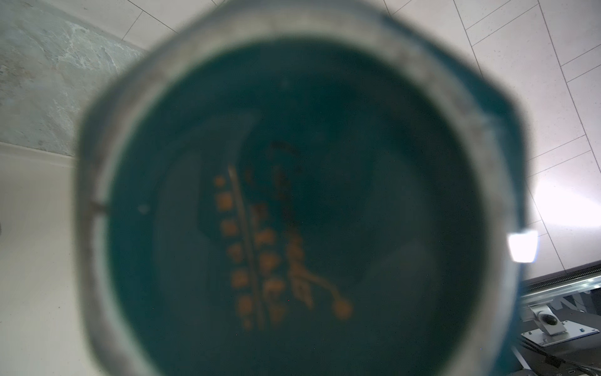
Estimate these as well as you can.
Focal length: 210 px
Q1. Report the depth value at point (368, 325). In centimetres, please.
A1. 6.2 centimetres.

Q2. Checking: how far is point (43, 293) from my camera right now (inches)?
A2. 8.4 inches.

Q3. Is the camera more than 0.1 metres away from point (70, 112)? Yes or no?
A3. Yes.

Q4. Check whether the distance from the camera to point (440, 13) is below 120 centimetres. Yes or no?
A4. Yes.

